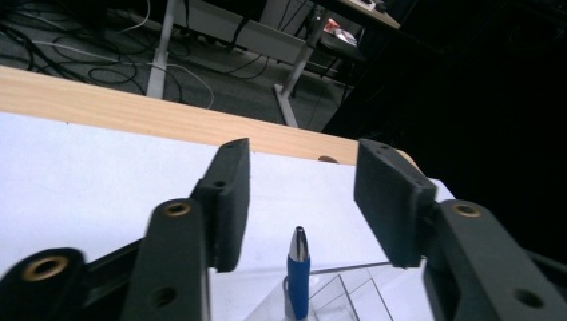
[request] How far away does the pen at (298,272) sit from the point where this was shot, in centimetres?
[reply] Roughly 13.0 centimetres from the viewpoint.
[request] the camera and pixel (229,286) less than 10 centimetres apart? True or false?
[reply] false
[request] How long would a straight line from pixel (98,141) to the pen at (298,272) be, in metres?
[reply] 0.252 metres or so.
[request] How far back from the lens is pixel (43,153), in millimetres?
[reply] Around 249 millimetres.
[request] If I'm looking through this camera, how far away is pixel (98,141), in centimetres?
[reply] Close to 28.2 centimetres.
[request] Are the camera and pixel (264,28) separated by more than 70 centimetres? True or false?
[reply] true
